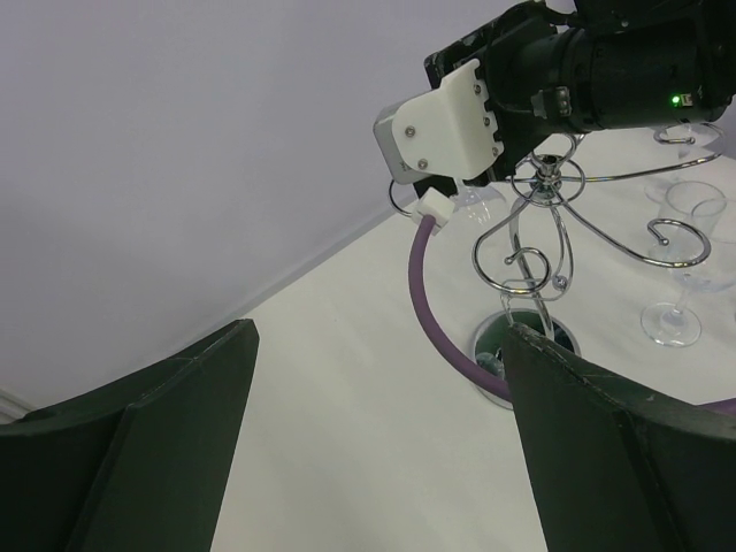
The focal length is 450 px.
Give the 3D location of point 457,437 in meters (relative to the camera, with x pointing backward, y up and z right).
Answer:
(-0.563, -0.202, 0.105)

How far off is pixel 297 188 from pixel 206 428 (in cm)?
65.7

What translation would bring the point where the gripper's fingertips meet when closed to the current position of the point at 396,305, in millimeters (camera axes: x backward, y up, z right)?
(-562, -26, 34)

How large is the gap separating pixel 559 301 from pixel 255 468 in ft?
1.585

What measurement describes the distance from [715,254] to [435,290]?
40.9 centimetres

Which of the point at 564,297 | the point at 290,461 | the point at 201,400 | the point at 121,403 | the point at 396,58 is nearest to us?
the point at 121,403

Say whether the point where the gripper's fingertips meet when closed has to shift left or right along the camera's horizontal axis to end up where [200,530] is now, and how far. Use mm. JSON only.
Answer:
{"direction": "left", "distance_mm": 42}

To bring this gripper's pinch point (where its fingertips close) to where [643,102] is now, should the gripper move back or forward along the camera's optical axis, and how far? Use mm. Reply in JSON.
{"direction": "forward", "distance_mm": 68}

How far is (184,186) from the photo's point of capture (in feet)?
2.054

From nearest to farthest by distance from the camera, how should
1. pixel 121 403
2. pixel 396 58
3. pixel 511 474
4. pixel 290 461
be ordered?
pixel 121 403 < pixel 511 474 < pixel 290 461 < pixel 396 58

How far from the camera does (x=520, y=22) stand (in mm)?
260

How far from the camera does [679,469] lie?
0.201ft

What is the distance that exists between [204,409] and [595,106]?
0.773ft

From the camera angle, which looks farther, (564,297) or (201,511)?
(564,297)

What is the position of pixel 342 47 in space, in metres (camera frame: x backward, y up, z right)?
(-0.646, 0.331, -0.046)

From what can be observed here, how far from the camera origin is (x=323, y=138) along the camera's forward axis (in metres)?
0.711

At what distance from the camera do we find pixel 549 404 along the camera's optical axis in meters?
0.108

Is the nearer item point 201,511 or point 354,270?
point 201,511

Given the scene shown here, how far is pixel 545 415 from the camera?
110 millimetres

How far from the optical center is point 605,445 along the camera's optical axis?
8.1cm

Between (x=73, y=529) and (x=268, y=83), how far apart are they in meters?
0.633

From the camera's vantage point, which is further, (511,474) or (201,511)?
(511,474)

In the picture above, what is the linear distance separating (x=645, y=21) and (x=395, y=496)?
1.687ft

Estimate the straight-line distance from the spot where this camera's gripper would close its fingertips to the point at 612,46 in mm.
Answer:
187

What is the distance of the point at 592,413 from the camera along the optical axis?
0.281 ft

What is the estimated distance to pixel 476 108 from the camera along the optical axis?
0.831ft

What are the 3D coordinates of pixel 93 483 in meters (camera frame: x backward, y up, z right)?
(-0.067, -0.031, -0.042)
